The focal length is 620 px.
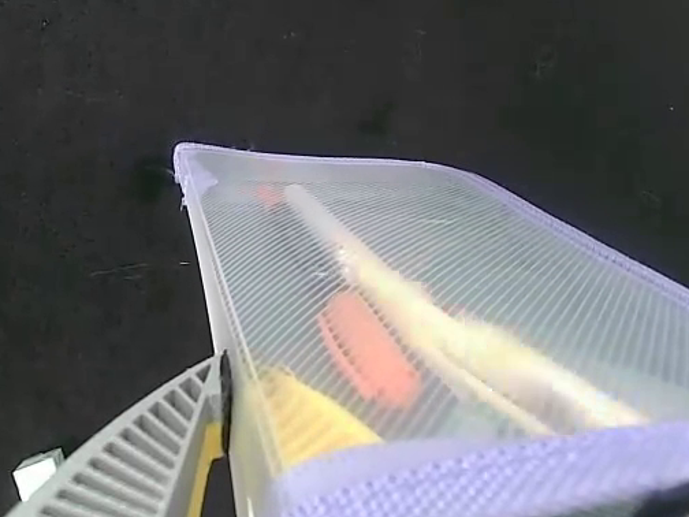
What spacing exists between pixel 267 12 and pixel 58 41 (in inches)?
4.08

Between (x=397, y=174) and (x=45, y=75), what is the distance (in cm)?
17.7

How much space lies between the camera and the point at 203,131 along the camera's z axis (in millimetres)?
303

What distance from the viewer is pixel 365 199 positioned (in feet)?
0.865

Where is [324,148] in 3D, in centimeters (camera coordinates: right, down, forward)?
(-1.0, -5.5, 31.1)

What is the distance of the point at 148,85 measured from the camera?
302 mm

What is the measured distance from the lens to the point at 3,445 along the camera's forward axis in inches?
10.52

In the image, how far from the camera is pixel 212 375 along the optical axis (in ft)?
0.415

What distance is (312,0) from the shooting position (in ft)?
1.057

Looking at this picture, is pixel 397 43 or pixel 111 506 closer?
pixel 111 506

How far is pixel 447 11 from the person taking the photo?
332 mm

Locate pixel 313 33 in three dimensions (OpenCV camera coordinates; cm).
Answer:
(-1.6, -11.4, 31.9)

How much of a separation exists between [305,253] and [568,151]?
0.175m

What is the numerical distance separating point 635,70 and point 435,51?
0.109 m

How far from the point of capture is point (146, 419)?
0.105m

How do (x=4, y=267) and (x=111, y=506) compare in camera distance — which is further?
(x=4, y=267)

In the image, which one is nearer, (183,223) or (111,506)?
(111,506)
